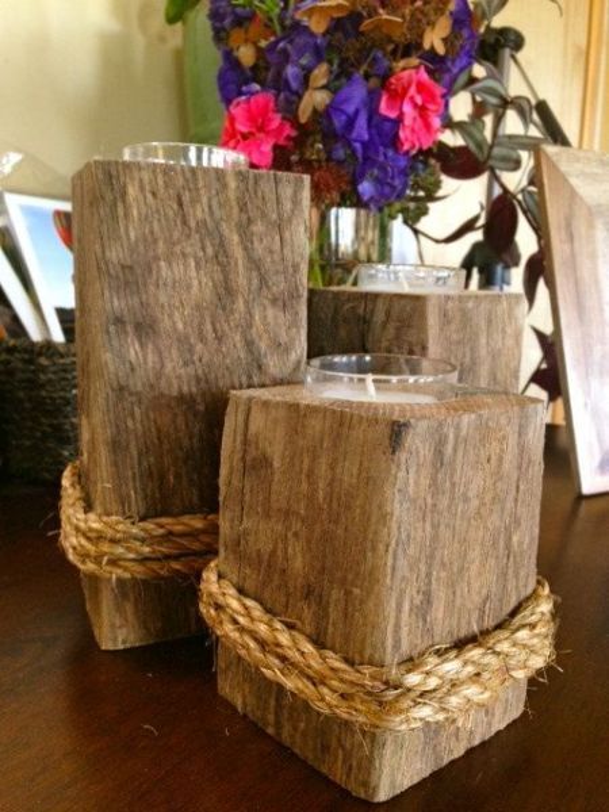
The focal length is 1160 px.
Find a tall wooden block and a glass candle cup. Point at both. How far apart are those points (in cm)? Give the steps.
Tall wooden block: pixel (175, 348), depth ≈ 50.2 cm
Glass candle cup: pixel (379, 378), depth ≈ 46.5 cm
Difference in the image plane ≈ 8.7 cm
Depth difference = 50.2 - 46.5 = 3.7 cm
Distance = √(difference in the image plane² + depth difference²) = √(8.7² + 3.7²) = 9.5 cm
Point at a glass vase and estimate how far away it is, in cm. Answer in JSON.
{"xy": [355, 242], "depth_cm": 72.5}
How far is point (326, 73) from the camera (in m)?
0.68
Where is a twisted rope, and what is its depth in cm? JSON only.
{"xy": [383, 685], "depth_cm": 41.7}
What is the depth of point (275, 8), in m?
0.71
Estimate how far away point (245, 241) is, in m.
0.51
